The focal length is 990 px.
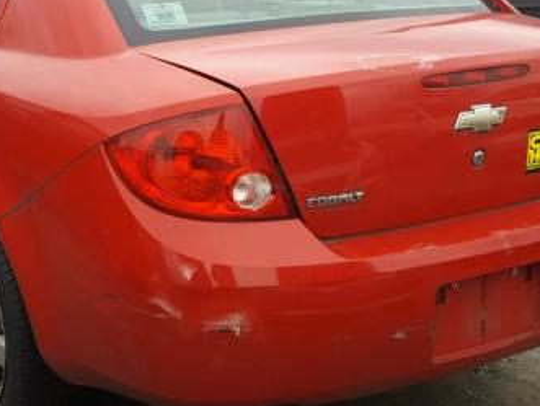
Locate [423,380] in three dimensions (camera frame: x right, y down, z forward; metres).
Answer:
(0.37, 0.43, 2.44)

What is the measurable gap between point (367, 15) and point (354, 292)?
3.08ft

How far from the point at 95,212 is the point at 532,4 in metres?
3.64

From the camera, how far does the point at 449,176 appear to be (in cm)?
237

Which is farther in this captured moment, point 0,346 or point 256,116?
point 0,346

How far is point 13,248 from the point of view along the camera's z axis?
2.48 meters

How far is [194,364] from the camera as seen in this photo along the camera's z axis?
2.16 m

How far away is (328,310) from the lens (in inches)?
85.6

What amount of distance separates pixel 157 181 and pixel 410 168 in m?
0.59

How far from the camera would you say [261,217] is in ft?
7.16

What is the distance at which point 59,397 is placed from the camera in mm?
2719

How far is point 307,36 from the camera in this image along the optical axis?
2.55 m

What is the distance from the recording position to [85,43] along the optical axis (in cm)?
243

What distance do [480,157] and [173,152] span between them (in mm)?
755

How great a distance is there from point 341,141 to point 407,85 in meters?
0.21

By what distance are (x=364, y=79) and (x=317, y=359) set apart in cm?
64

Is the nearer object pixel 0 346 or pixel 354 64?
pixel 354 64

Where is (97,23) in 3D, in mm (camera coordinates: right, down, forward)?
(-435, -452, 2455)

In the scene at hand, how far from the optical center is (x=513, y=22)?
9.59 ft

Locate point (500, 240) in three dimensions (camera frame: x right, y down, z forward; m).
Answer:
(0.55, 0.09, 2.41)

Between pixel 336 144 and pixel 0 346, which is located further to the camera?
pixel 0 346
